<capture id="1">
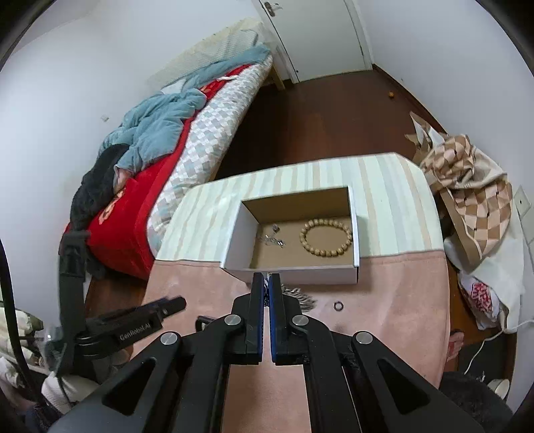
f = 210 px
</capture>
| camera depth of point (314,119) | 129.9 cm |
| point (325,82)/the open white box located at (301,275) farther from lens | point (325,82) |
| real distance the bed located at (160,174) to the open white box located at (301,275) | 57.2 cm |
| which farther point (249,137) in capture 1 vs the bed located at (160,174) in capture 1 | point (249,137) in capture 1 |
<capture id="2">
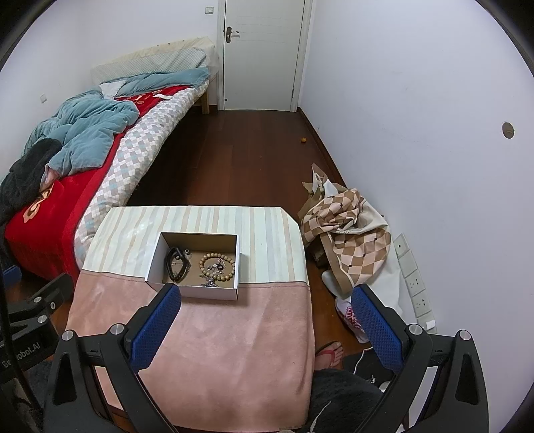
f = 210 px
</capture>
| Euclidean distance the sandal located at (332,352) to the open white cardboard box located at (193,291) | 61.9 cm |
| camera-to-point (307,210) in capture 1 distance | 32.5 cm |
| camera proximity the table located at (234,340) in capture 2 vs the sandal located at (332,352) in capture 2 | the table |
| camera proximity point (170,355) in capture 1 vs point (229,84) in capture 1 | point (170,355) in capture 1 |
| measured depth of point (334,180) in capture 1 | 36.8 cm |
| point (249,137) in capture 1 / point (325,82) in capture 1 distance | 104.7 cm |
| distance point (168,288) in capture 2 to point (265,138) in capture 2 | 179.4 cm |
